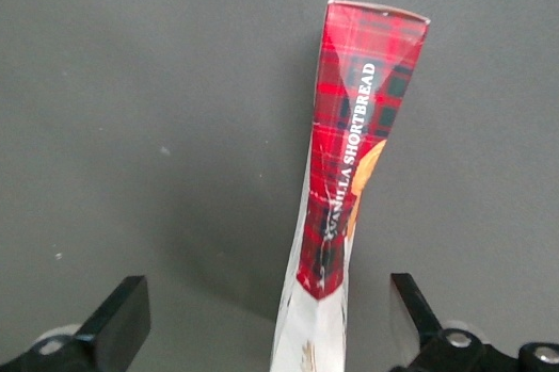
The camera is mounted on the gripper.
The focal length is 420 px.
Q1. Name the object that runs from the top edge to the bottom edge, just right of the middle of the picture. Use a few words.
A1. a vanilla shortbread box

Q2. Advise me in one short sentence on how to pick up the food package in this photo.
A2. Grip it gently across its narrow width so the packaging and what's inside don't get crushed.

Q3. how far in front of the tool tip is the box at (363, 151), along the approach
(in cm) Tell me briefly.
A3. About 1.3 centimeters.

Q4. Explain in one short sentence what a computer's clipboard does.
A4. It temporarily holds data you copy or cut so that you can paste it somewhere else.

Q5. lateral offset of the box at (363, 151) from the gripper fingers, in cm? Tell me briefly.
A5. Estimate: 3.9 centimeters right.

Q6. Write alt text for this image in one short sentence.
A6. A long red tartan and white vanilla shortbread package lies on a grey surface between two black gripper fingers.

